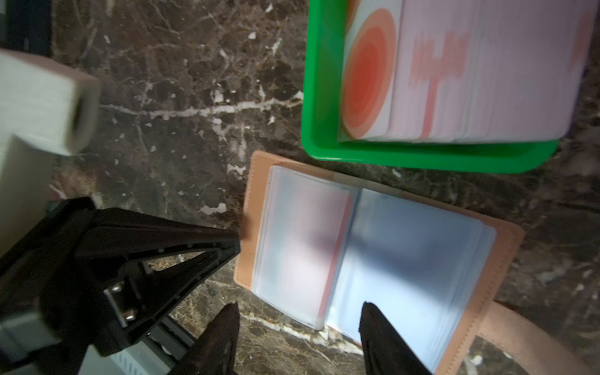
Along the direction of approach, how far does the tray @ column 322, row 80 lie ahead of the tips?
6.2 cm
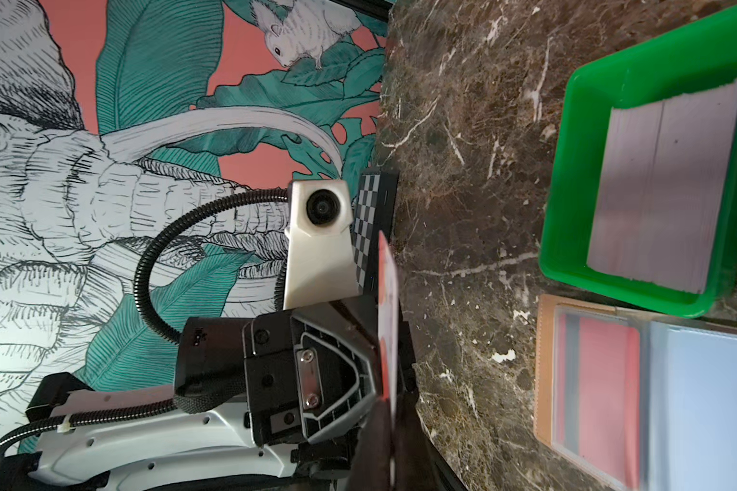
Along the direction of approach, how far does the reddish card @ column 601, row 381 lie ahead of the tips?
8.3 cm
